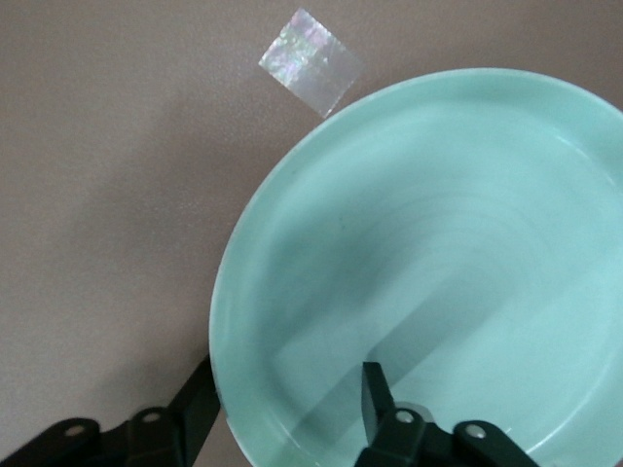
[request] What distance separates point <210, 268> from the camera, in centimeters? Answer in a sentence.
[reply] The depth is 14.9 centimetres.
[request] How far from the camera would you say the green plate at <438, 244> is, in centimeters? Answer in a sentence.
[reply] The green plate at <438, 244> sits about 15.1 centimetres away.
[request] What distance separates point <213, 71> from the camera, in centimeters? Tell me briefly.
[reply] Somewhere near 13.2 centimetres.
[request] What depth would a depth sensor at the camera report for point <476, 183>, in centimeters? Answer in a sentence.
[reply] It's 14.4 centimetres away.
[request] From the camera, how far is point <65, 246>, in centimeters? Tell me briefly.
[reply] Roughly 13.9 centimetres.
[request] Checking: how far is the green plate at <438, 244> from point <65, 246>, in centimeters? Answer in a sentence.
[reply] It comes to 14.2 centimetres.
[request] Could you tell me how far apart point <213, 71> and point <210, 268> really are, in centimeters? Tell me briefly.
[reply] Somewhere around 7.3 centimetres.
